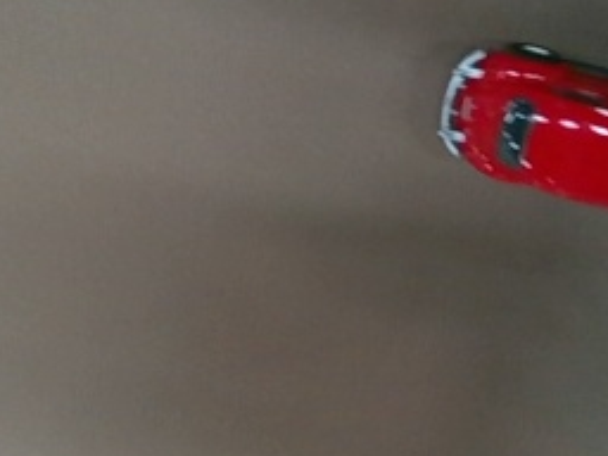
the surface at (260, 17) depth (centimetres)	33.6
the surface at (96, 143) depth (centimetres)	36.8
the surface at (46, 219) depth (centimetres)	38.6
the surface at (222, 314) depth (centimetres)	39.2
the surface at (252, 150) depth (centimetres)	35.8
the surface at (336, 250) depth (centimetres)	37.1
